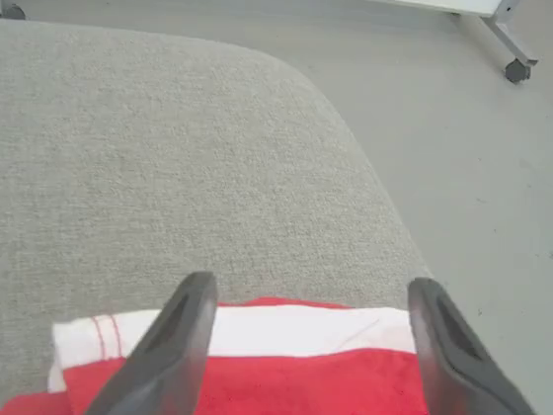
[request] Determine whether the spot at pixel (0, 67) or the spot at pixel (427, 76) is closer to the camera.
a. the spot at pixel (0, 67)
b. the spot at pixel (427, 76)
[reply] a.
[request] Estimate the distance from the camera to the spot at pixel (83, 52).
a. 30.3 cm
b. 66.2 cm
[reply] a.
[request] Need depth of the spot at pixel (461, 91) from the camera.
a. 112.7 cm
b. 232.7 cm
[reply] a.
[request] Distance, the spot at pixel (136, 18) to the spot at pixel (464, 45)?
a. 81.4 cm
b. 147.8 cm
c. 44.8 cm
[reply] a.
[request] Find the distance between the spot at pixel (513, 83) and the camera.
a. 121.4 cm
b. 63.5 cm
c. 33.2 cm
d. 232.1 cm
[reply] a.
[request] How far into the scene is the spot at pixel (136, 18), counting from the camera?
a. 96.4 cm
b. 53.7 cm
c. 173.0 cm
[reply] a.
